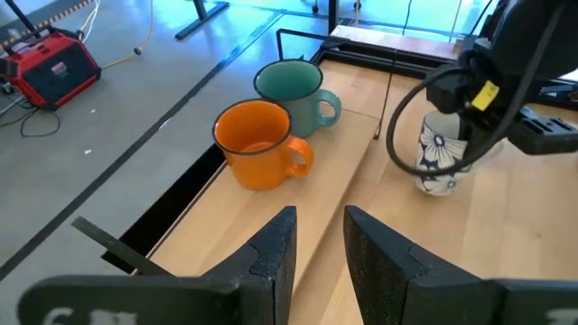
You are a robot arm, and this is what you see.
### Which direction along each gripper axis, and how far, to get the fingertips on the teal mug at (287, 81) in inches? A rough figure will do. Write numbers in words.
left by one inch / up by one inch / forward by seventeen inches

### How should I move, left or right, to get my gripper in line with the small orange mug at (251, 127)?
left

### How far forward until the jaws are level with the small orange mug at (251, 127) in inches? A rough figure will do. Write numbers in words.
fourteen inches

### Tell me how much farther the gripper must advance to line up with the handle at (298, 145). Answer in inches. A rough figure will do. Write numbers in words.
eleven inches

